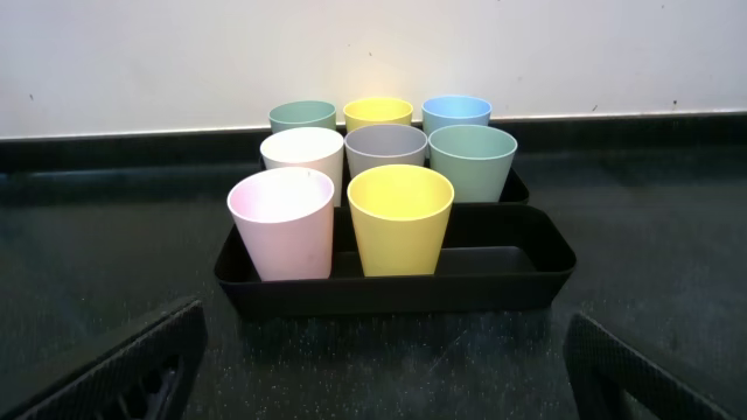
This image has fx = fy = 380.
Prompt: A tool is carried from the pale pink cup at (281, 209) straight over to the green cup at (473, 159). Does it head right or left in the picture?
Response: Right

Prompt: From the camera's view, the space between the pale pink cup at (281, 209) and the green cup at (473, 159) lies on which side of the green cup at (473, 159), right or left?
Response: Left

